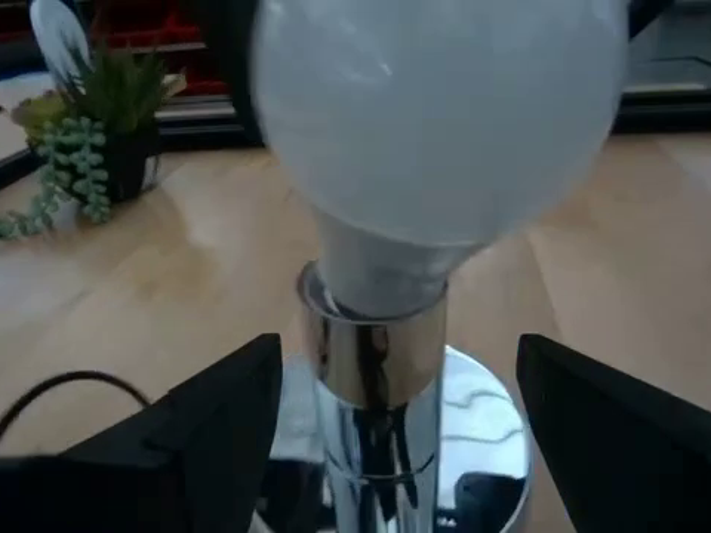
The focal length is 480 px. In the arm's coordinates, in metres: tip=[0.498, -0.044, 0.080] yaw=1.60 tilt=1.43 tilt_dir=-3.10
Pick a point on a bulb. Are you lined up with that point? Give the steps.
Bulb: at (437, 101)
Going straight down, the gripper lands at: (399, 354)
Error right in the picture ≈ 0.004 m
Error up in the picture ≈ -0.023 m (measured in the arm's xy plane; from this camera angle, the point appears above the landing spot)
Picture right, in the arm's axes = (cos(yaw), sin(yaw)) = (cos(1.60), sin(1.60)) = (-0.029, 1.000)
Picture up, in the arm's axes = (-sin(yaw), cos(yaw)) = (-1.000, -0.029)
Move = error right × picture right + error up × picture up = 0.004 × (-0.029, 1.000) + (-0.023) × (-1.000, -0.029) = (0.023, 0.005) m
Target = tip + move = (0.498, -0.044) + (0.023, 0.005) = (0.521, -0.039) m
Distance to move = √(0.023² + 0.005²) = 0.024 m
Lined up (within 0.02 m)? 0.024 ≥ 0.02, so no
